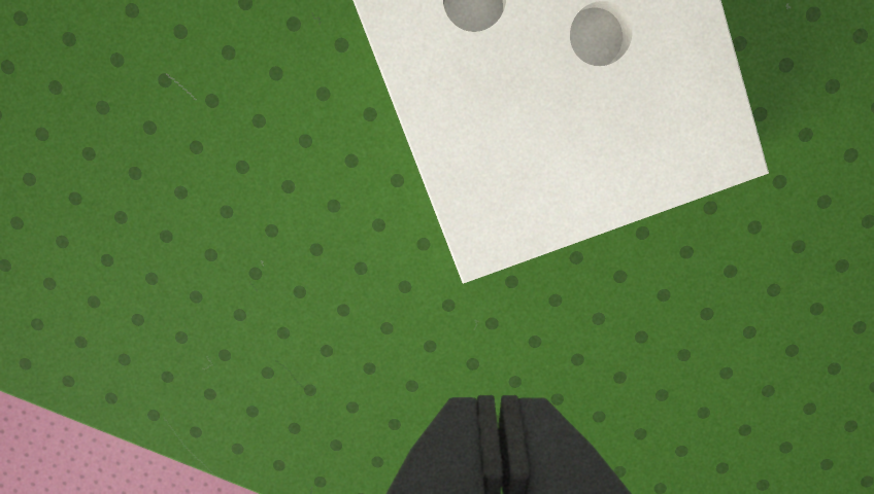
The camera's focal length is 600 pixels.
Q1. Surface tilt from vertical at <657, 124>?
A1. Approx. 90 deg

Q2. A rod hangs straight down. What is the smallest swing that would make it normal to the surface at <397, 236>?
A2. Approx. 0 deg

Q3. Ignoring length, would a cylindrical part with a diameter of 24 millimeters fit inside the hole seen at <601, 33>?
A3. No

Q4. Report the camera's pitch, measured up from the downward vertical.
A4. Approx. 12 deg

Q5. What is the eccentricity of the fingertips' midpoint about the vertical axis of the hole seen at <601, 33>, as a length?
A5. Approx. 70 millimeters

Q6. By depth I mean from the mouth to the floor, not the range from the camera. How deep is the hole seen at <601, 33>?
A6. Approx. 9 millimeters

